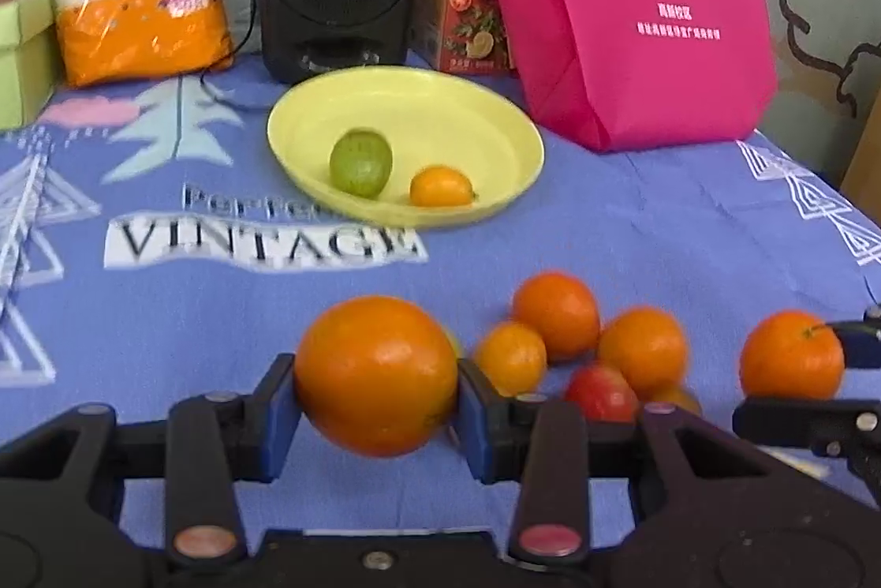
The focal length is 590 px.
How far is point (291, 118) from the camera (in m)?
0.397
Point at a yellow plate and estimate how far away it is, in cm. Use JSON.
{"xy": [434, 117], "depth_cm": 43.5}
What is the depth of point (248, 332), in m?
0.249
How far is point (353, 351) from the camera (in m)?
0.128
